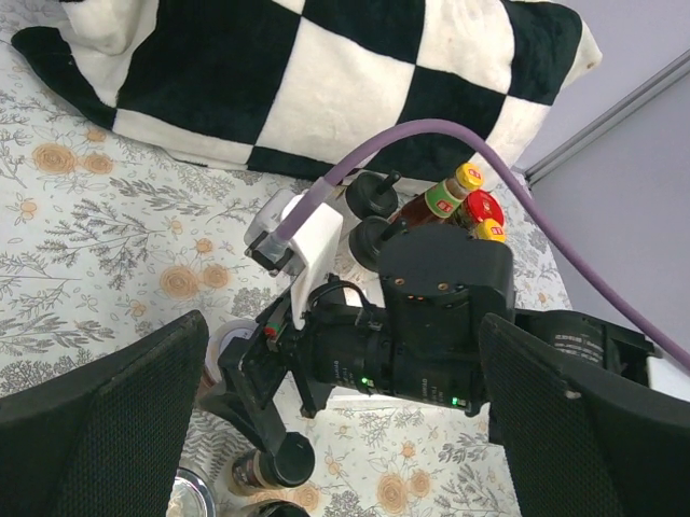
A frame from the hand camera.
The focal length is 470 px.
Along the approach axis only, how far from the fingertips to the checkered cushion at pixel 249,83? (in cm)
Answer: 37.2 centimetres
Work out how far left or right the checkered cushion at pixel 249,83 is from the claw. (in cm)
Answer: 10.5 centimetres left
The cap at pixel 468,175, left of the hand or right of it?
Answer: right
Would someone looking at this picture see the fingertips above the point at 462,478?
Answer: yes
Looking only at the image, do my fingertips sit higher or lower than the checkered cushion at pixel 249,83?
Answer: lower
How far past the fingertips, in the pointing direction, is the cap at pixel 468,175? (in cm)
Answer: 33.3 centimetres
